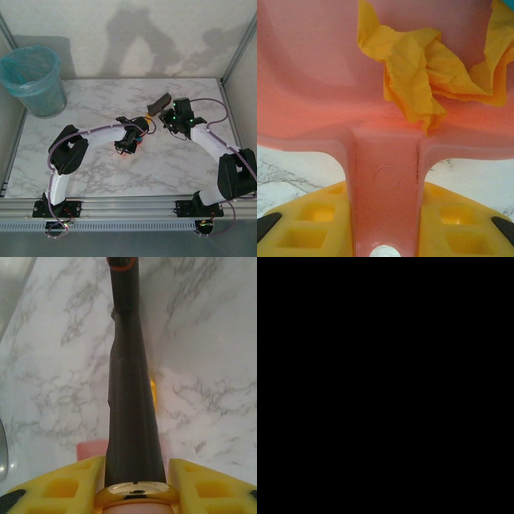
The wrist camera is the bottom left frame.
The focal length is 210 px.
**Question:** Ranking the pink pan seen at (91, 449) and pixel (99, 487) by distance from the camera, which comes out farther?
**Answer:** the pink pan seen at (91, 449)

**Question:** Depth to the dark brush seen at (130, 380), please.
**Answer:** around 10.1 centimetres

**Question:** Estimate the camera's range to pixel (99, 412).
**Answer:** around 29.2 centimetres

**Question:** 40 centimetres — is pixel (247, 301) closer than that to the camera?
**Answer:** yep

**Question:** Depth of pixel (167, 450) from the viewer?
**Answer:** around 22.2 centimetres

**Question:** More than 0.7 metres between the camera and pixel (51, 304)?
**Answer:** nope

